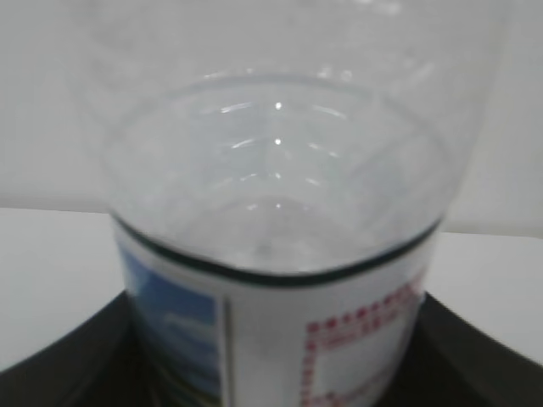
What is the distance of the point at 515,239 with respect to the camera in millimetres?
385

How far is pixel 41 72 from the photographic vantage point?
1.156 ft

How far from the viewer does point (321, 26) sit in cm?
31.8

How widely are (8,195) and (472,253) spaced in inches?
17.82

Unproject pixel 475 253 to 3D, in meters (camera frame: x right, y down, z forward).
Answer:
(0.178, 0.058, 0.369)

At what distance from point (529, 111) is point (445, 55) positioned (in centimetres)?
8.8

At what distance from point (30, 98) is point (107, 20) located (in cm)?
10.6

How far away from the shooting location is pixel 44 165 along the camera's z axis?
15.99 inches

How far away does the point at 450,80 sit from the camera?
1.093 ft

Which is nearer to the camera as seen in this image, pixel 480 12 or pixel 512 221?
pixel 480 12

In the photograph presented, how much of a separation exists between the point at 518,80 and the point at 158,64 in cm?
28.7

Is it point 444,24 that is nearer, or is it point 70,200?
point 444,24

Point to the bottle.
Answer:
(280, 322)

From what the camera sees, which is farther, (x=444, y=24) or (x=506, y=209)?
(x=506, y=209)

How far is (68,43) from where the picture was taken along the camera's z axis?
33.6 centimetres

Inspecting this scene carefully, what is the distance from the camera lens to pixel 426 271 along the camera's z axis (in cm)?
34.5

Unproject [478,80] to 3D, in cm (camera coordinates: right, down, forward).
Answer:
(16.2, -8.5, 33.1)

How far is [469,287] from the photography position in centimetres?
33.6
